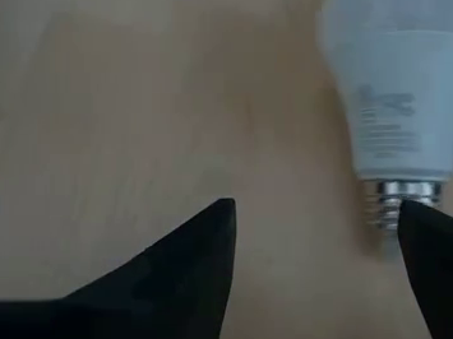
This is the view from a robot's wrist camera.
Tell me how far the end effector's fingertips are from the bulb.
From the fingertips, the distance to the bulb comes to 56 mm.
